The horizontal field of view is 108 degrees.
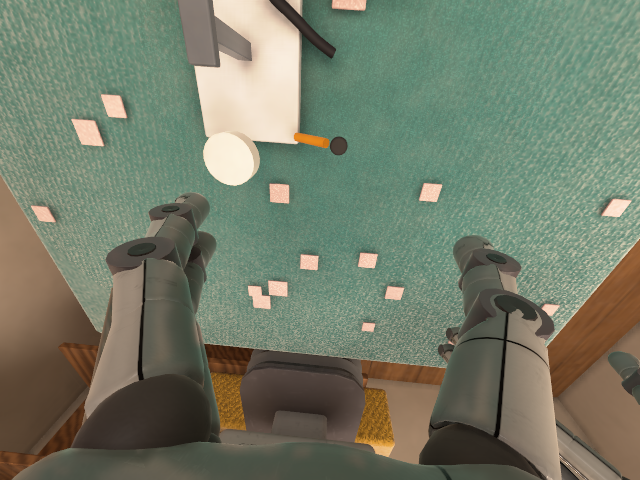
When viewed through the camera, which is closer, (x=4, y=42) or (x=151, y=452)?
(x=151, y=452)

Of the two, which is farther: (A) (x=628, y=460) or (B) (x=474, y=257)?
(A) (x=628, y=460)

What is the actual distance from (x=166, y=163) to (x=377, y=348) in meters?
0.521

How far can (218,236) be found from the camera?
391mm

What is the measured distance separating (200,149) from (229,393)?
3.628 ft

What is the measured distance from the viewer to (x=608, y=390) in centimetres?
153.0

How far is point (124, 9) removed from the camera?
25.4cm

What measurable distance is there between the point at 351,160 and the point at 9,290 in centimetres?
195.5

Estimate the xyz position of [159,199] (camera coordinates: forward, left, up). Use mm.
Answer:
(365, 252, 64)

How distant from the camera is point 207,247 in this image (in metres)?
0.124

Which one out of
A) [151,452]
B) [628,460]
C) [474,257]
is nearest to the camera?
[151,452]

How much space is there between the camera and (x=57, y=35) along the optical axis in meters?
0.270

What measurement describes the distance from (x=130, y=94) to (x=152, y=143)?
0.192 ft

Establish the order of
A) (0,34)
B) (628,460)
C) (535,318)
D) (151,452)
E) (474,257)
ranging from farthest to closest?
1. (628,460)
2. (0,34)
3. (474,257)
4. (535,318)
5. (151,452)

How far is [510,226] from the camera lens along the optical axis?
0.348m

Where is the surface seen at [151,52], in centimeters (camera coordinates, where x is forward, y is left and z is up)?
(27.2, 19.8, 22.0)

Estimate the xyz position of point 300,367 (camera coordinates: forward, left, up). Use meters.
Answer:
(0.550, 0.046, -0.303)

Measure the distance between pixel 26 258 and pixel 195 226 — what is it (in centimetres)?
196.9

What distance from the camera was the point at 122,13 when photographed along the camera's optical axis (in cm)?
25.6

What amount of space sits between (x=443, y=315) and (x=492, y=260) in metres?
0.407

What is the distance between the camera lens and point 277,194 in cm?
34.1

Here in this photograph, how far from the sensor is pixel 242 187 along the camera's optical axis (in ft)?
1.135

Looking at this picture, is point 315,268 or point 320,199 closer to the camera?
point 320,199
